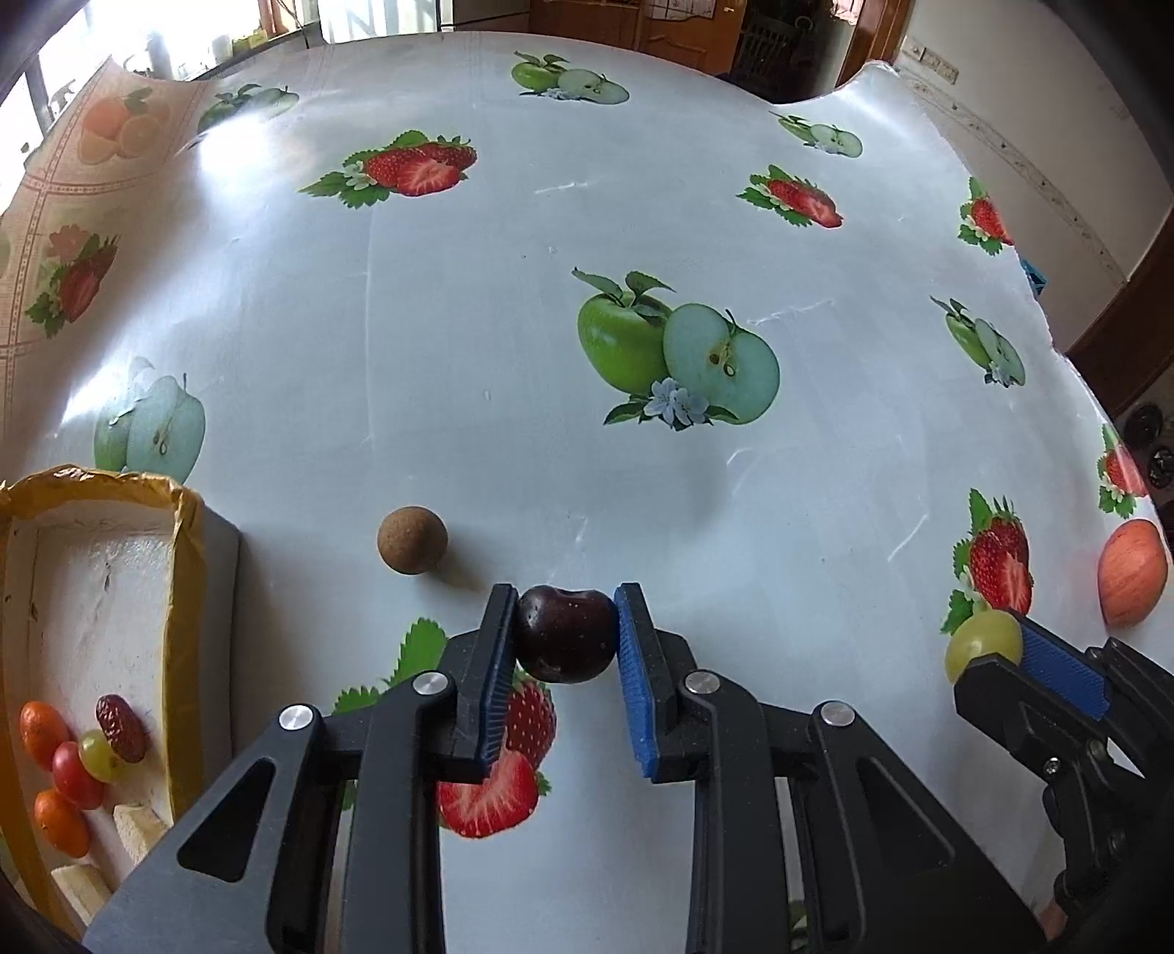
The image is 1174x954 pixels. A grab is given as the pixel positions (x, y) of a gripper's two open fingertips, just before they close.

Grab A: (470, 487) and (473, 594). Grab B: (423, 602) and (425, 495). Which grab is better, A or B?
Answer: B

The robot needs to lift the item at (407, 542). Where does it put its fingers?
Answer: [[376, 598], [462, 496]]

